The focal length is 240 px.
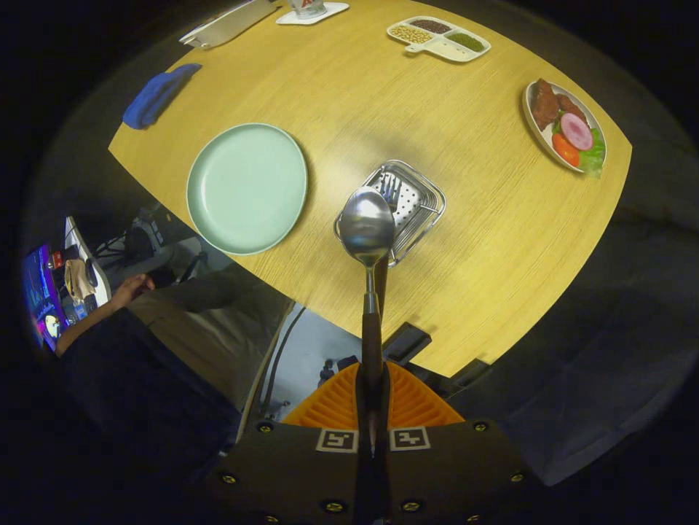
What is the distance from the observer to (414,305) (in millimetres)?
346

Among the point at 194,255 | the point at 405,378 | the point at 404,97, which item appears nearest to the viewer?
the point at 405,378

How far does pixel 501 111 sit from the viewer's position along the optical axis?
0.231 meters

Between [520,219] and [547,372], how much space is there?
0.430 metres

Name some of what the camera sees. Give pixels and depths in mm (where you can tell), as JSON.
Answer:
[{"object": "emptied plate", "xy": [247, 187], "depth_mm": 314}, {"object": "holder", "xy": [413, 208], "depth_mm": 299}, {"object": "spoon", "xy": [367, 227]}]

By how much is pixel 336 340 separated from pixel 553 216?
116.2cm

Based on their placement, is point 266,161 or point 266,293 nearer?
point 266,161

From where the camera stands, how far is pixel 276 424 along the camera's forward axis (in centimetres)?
6.7

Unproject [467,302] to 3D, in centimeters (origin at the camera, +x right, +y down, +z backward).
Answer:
(18.2, 7.0, -33.3)

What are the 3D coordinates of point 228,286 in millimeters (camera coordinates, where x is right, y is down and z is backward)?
(-362, 76, -643)

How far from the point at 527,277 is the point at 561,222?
0.407ft

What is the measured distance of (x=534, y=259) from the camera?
0.294 metres

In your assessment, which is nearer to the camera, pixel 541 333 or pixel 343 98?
pixel 343 98

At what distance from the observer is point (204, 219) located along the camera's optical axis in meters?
0.326

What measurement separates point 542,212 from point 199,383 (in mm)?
629

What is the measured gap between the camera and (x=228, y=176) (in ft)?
1.016

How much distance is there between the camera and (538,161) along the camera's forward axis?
0.807 feet

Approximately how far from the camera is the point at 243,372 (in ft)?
1.289
